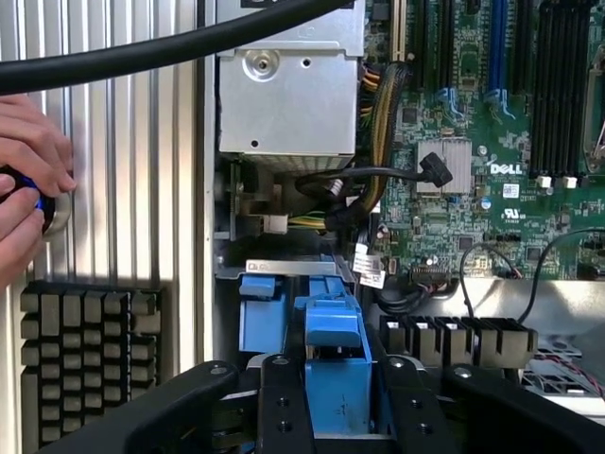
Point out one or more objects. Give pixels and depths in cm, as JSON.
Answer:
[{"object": "disk", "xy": [333, 326], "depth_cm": 11.6}]

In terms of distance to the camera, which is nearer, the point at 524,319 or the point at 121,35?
the point at 524,319

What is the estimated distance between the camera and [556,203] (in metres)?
0.314

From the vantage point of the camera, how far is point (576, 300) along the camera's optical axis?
329 millimetres

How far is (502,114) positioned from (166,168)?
0.977 ft

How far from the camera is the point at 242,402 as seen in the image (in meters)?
0.099

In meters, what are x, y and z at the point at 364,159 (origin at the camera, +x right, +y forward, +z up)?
(0.046, 0.273, 0.053)

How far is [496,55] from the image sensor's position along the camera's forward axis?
29.8cm

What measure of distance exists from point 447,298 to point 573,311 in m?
0.117

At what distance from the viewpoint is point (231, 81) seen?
0.167 m

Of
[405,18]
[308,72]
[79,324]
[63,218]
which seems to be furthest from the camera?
[63,218]

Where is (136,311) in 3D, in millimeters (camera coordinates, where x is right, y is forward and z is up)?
(-143, 320, -70)

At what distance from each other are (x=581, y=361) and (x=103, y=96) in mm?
462

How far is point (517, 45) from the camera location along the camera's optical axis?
0.300 meters

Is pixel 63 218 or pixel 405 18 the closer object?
pixel 405 18

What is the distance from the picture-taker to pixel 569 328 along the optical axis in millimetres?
332

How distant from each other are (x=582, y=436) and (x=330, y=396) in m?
0.062

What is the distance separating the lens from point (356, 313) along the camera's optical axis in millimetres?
127
